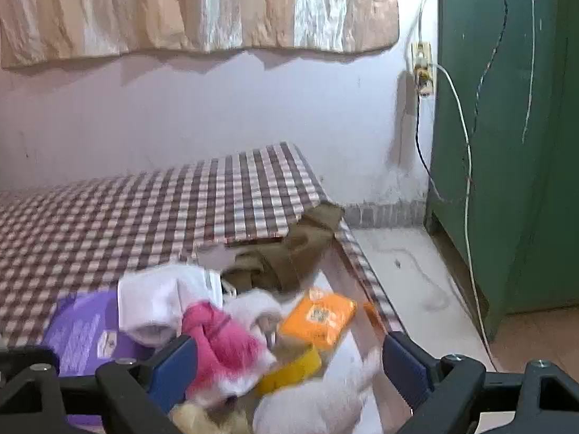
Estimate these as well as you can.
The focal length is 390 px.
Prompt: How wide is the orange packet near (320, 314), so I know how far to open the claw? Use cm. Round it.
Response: about 5 cm

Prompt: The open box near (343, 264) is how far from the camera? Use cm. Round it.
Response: about 44 cm

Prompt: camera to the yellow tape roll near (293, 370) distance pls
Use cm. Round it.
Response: about 30 cm

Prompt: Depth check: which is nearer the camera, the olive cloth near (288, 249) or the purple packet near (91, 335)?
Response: the purple packet

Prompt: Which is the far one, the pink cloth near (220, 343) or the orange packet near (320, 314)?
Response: the orange packet

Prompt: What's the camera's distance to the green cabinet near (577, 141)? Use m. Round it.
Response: about 0.60 m

